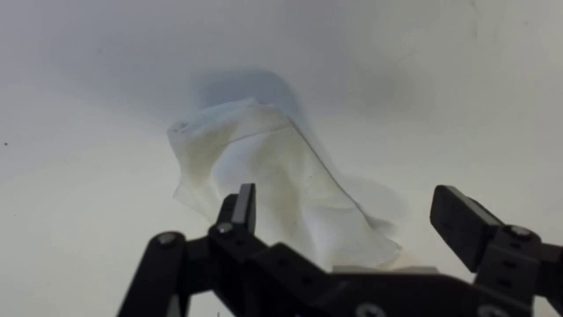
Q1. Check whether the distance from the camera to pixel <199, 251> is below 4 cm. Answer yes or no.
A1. No.

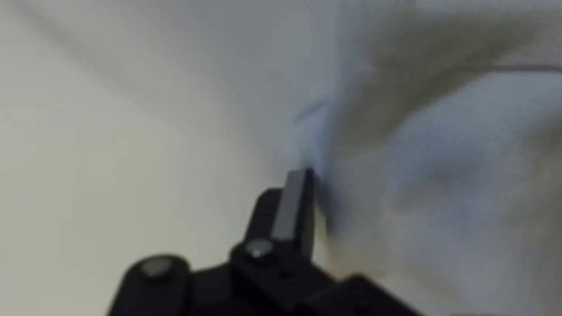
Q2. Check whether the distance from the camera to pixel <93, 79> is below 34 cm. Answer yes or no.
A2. Yes.

